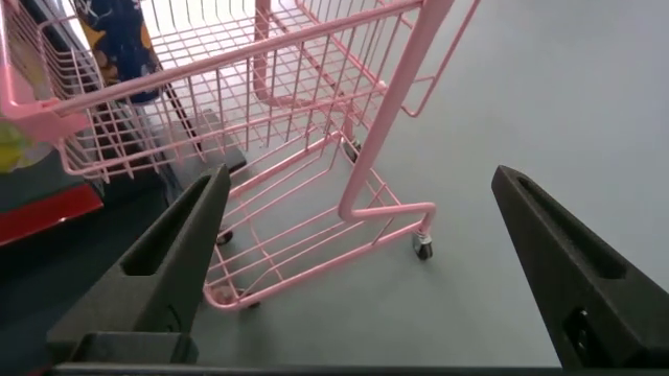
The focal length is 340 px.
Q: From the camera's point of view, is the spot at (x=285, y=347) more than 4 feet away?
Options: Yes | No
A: No
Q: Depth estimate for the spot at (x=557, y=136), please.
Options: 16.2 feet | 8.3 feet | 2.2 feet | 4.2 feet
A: 4.2 feet
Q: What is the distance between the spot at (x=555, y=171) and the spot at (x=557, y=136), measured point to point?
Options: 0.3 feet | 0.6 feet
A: 0.6 feet
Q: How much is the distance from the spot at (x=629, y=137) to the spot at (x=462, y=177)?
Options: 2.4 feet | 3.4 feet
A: 2.4 feet
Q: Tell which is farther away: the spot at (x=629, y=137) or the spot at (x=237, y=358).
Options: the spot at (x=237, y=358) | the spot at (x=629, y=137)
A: the spot at (x=629, y=137)
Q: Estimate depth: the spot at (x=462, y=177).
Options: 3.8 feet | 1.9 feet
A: 3.8 feet
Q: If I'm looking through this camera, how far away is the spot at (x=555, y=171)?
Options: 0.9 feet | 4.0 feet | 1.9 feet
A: 4.0 feet
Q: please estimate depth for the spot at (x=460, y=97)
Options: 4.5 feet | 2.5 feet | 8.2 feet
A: 4.5 feet
